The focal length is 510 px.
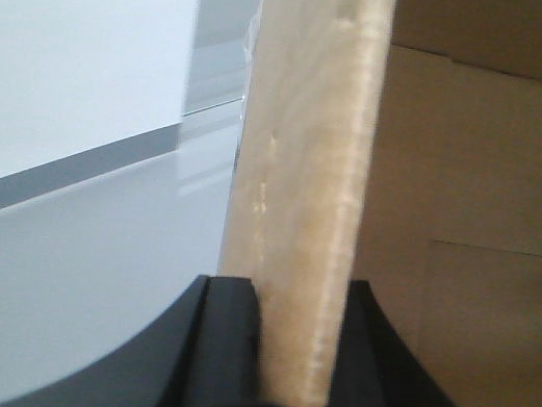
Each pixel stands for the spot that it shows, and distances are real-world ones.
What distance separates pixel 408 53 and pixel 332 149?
296mm

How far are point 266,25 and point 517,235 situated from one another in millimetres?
255

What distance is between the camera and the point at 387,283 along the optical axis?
1.157 feet

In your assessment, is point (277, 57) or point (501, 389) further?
point (501, 389)

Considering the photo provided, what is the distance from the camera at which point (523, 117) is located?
1.198 feet

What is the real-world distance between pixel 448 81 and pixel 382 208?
3.87 inches

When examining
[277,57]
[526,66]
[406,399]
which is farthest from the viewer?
[526,66]

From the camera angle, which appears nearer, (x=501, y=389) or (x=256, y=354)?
(x=256, y=354)

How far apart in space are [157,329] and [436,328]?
0.993 feet

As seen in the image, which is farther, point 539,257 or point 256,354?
point 539,257

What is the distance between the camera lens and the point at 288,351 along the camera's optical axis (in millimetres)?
81

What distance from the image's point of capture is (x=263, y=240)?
11.0cm

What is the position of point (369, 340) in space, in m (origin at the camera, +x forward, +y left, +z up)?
(0.090, -0.017, -0.024)

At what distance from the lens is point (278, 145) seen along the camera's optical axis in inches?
4.66

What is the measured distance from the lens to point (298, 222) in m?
0.09

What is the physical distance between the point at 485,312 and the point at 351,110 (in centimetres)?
31.5

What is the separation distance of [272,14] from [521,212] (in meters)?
0.27

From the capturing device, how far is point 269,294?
0.308 feet

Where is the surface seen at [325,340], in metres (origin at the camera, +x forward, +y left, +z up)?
(0.077, -0.008, -0.021)

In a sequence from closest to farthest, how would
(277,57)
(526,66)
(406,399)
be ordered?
(406,399), (277,57), (526,66)

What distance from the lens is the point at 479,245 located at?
36.4 cm

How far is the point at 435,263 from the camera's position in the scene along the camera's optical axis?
1.181ft

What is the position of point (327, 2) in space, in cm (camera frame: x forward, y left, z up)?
(10.0, -1.1, 3.9)
